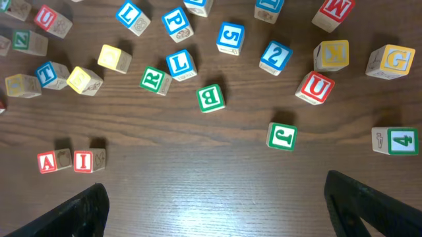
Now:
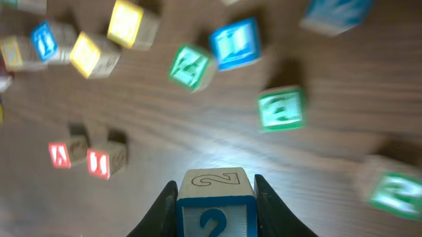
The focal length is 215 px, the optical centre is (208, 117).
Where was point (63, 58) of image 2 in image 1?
[58, 85]
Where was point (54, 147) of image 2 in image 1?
[42, 156]
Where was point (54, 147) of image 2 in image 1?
[42, 157]
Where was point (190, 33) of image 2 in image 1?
[152, 62]
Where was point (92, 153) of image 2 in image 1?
[78, 154]
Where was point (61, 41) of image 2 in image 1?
[58, 74]
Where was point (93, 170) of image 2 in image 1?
[78, 168]
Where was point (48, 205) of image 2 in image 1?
[20, 228]
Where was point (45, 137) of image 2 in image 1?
[30, 155]
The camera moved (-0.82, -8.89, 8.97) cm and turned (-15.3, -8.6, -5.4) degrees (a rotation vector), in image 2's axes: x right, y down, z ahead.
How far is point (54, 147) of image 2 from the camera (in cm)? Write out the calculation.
Same point in image 1: (42, 156)
Lens distortion: small
Without the rotation = (42, 156) rotated by (15.3, 8.6, 5.4) degrees = (89, 84)
Disparity in y = 84 - 147 = -63 px
Pixels from centre = 84 - 117 = -33 px
Depth = (focal length * move down - pixels from centre * move ahead) / disparity = (215 * (-8.89) - (-33) * 8.97) / (-63) = (-1911.35 - (-296.01)) / (-63) = -1615.34 / (-63) = 25.6 cm
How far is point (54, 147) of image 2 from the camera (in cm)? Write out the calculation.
Same point in image 1: (42, 157)
Lens distortion: small
Without the rotation = (42, 157) rotated by (15.3, 8.6, 5.4) degrees = (89, 85)
Disparity in y = 85 - 147 = -62 px
Pixels from centre = 85 - 117 = -32 px
Depth = (focal length * move down - pixels from centre * move ahead) / disparity = (215 * (-8.89) - (-32) * 8.97) / (-62) = (-1911.35 - (-287.04)) / (-62) = -1624.31 / (-62) = 26.2 cm
